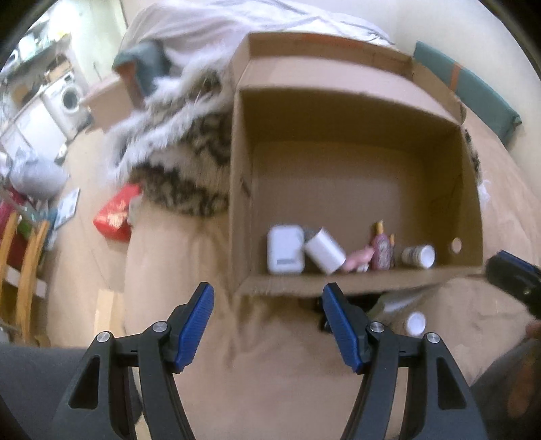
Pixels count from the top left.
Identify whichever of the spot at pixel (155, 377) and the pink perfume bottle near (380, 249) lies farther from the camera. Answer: pink perfume bottle near (380, 249)
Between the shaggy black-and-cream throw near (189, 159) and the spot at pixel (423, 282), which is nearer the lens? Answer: spot at pixel (423, 282)
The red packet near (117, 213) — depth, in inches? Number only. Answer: 29
